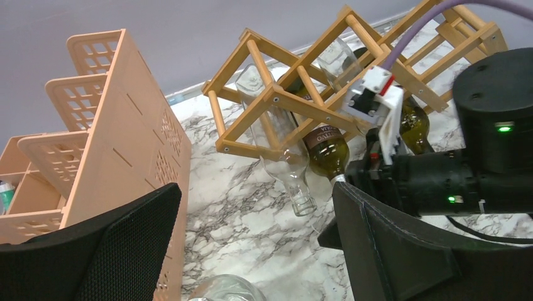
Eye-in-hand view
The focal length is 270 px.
[request] Report the distance the green bottle located at x=327, y=153 lies ahead of the fingertips along the gripper's heading. A rough figure will do. Write numbers in words.
[reply] eight inches
